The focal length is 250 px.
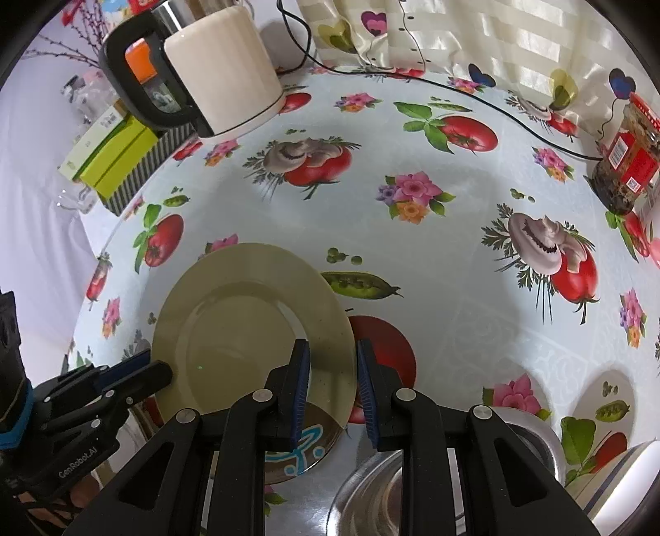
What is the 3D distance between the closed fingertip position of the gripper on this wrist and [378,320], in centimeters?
3.9

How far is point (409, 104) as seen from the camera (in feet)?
0.775

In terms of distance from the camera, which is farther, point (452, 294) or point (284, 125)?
point (284, 125)

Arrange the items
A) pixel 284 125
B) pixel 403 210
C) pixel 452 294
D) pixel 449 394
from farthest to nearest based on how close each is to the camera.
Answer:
pixel 284 125 → pixel 403 210 → pixel 452 294 → pixel 449 394

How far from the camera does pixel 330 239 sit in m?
0.184

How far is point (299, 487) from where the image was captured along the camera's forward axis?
12.1 cm

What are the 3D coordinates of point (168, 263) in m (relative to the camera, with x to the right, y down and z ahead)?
(-0.162, -0.017, 0.219)

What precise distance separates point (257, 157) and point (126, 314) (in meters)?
0.227

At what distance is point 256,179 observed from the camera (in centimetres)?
23.1

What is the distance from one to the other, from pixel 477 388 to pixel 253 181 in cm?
25.5

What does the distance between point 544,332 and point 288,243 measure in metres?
0.198

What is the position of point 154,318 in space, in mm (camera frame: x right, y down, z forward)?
(-167, 36, 199)

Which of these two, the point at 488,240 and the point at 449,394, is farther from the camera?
the point at 488,240

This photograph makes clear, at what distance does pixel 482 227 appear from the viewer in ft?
0.525

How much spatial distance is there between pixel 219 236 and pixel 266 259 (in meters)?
0.096

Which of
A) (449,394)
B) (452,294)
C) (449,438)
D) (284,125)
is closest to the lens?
(449,438)

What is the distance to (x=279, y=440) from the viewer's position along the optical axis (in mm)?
62

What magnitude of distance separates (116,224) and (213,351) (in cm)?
34.4

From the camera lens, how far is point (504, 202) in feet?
0.537

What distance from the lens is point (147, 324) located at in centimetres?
19.8

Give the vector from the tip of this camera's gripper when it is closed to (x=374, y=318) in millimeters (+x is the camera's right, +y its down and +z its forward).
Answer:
(27, -13, 26)

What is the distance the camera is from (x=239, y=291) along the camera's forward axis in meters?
0.148

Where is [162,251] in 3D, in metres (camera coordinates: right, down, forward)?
(-0.179, -0.031, 0.229)

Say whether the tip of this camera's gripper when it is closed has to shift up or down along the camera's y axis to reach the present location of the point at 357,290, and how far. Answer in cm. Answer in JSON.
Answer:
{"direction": "up", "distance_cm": 3.0}

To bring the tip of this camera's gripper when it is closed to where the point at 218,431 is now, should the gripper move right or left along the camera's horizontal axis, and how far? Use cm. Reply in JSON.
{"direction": "left", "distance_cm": 3.5}

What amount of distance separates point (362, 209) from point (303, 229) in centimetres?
4.8
